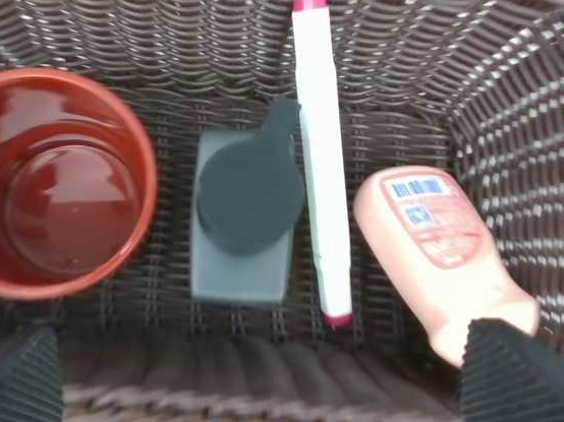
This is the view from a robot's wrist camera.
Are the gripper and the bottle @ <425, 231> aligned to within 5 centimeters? Nope
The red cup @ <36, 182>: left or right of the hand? Hmm, left.
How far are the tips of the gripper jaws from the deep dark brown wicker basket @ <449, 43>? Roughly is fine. approx 20 centimeters
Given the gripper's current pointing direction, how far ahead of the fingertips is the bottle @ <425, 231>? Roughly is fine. Roughly 12 centimeters.
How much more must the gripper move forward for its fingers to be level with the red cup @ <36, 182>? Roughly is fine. Estimated 18 centimeters.
